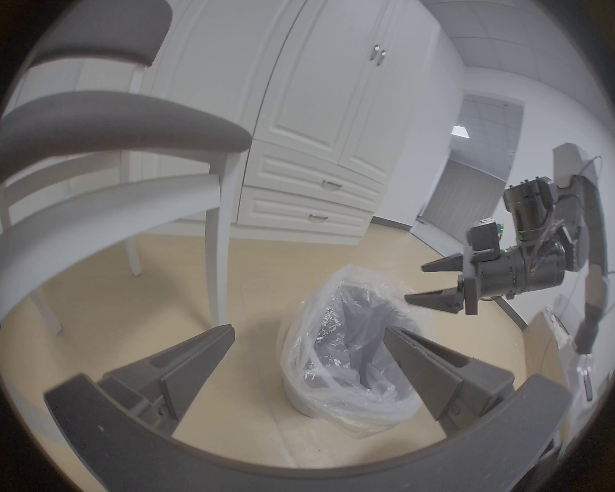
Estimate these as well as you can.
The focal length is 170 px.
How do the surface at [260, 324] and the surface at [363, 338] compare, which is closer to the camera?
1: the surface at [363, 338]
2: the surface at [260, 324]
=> 1
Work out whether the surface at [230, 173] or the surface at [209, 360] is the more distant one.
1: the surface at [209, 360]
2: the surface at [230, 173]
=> 2
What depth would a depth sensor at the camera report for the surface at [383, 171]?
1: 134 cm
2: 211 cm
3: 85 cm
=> 3
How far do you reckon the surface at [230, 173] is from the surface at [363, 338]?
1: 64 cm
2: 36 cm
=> 2
